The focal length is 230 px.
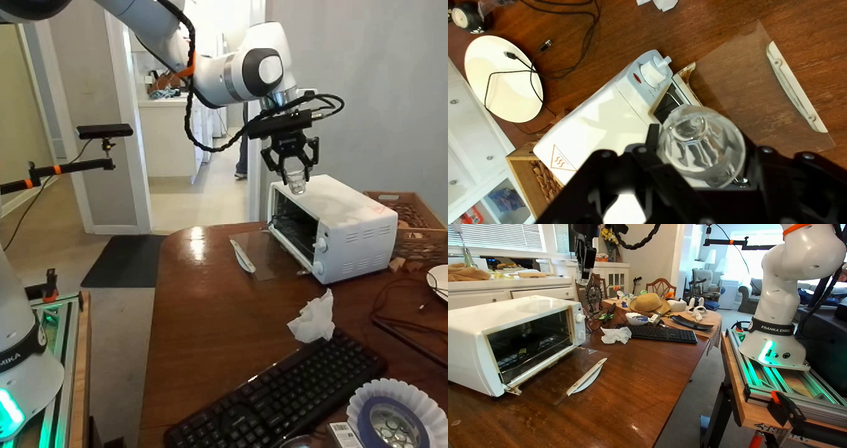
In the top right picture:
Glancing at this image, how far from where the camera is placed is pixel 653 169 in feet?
0.328

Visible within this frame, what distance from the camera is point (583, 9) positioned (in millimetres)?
470

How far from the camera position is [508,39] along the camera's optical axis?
1.773 ft

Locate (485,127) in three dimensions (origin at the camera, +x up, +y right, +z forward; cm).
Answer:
(-10.8, -118.2, 165.2)

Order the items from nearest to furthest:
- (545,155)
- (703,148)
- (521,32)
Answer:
(703,148), (545,155), (521,32)

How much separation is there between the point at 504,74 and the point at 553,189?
347 millimetres

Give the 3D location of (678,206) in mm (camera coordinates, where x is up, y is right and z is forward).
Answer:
(-31, 10, 75)

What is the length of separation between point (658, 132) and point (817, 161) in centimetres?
8.6

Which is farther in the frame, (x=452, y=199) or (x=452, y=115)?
(x=452, y=115)

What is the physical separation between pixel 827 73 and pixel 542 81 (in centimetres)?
60.2

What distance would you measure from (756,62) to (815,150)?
0.720 ft

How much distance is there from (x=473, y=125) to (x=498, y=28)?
1.380 meters

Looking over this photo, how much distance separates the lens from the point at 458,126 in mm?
1489

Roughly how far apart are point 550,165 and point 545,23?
315 mm

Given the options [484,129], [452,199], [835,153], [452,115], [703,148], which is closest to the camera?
[703,148]

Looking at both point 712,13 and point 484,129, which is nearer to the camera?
point 712,13

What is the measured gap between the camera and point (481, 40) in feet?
1.784

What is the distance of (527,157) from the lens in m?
0.525

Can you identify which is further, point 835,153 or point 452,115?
point 452,115

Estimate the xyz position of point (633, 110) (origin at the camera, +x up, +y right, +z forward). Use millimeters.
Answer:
(3, -21, 302)

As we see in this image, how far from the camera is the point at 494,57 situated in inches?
22.00

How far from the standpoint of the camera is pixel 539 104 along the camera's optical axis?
0.576 metres

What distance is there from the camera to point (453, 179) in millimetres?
1392
